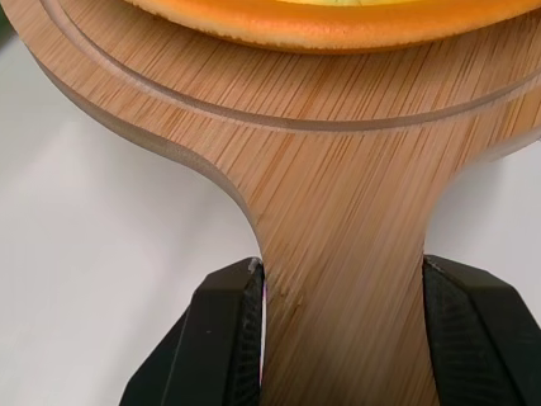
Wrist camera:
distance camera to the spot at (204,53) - 12 cm.
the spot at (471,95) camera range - 11 cm.
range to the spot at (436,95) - 11 cm.
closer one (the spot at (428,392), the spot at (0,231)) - The spot at (428,392).
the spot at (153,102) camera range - 12 cm.
